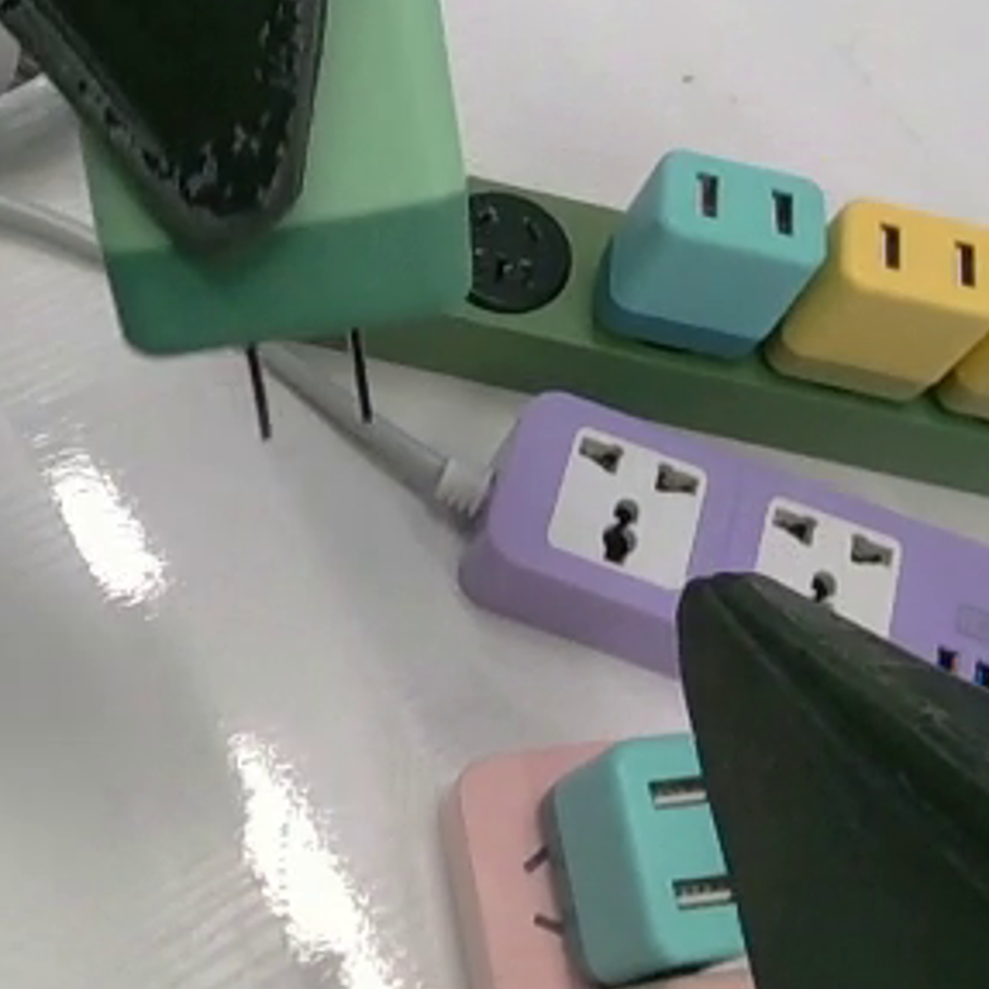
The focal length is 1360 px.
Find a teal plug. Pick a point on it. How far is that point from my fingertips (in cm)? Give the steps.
Where the fingertips would meet: pixel (292, 597), depth ≈ 14.9 cm
Teal plug: pixel (635, 842), depth ≈ 24.1 cm
Forward = object depth − fingertip depth = 24.1 − 14.9 = 9.2 cm
Right of the fingertips ≈ 6.0 cm
Down from the fingertips ≈ 5.6 cm
Straight-line distance = √(forward² + right² + down²) = √(9.2² + 6.0² + 5.6²) = 12.3 cm
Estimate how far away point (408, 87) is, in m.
0.14
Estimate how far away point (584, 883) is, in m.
0.26
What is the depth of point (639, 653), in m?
0.33
